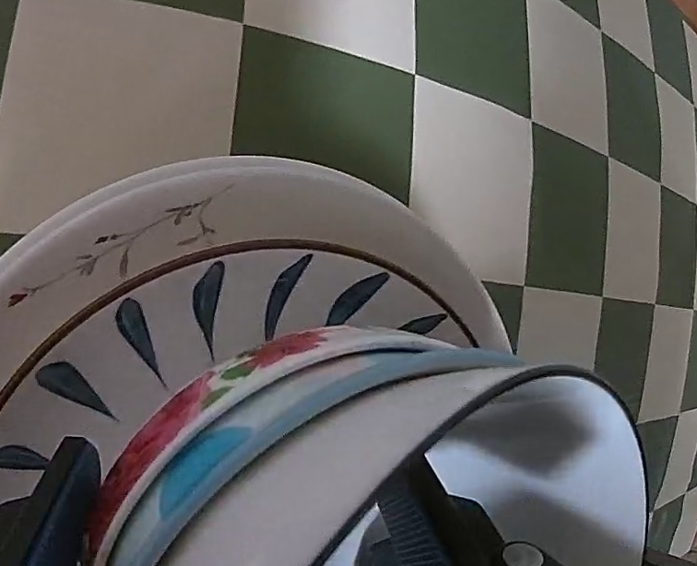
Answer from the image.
Between the point at (479, 124) and the point at (7, 36), the more distant from the lens is the point at (479, 124).
Between the point at (480, 561) and the point at (557, 113), the more distant from the lens is the point at (557, 113).
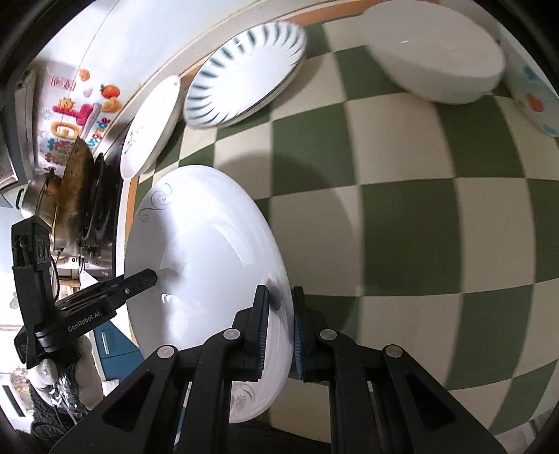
Between the point at (429, 123) and the point at (124, 233), the more distant from the lens is the point at (124, 233).
Between the point at (231, 156) and the point at (340, 135), the more distant from the lens is the point at (231, 156).
